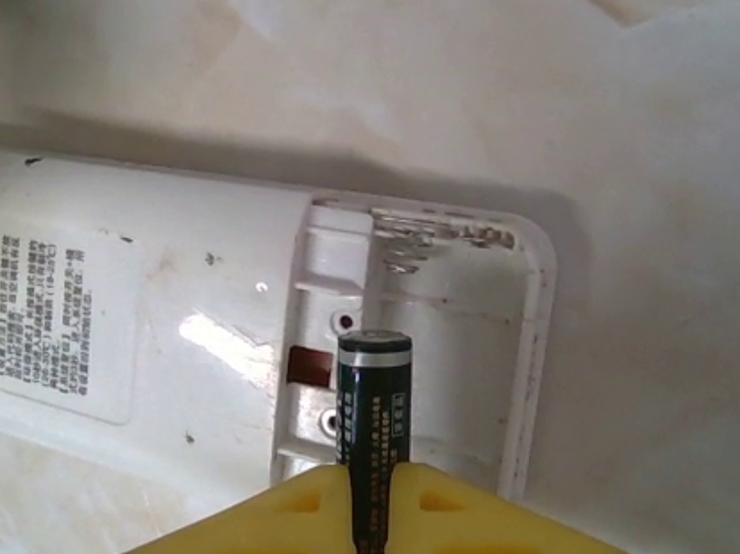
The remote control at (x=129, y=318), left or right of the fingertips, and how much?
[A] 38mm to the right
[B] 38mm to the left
[B]
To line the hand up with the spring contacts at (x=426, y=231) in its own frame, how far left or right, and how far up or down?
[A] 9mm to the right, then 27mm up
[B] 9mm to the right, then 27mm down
[A]
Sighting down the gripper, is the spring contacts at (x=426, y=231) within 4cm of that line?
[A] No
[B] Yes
[B]
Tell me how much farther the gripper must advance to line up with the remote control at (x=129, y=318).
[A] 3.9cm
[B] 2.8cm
[B]
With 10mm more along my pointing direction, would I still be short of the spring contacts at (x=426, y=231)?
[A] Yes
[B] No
[A]
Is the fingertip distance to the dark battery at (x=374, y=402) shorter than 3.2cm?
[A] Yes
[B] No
[A]
